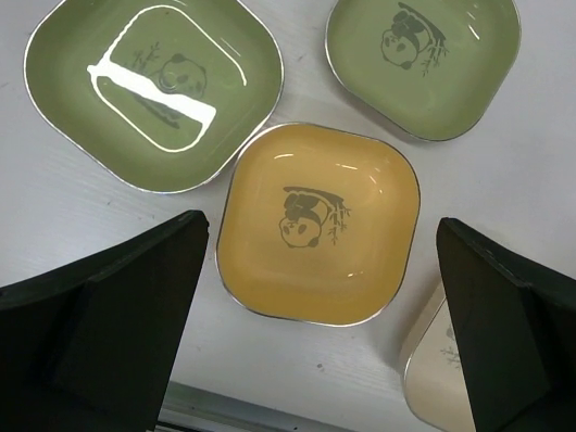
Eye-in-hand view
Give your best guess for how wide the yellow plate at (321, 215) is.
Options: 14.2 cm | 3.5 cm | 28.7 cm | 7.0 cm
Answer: 14.2 cm
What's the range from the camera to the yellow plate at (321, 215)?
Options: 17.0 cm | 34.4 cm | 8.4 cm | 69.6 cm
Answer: 34.4 cm
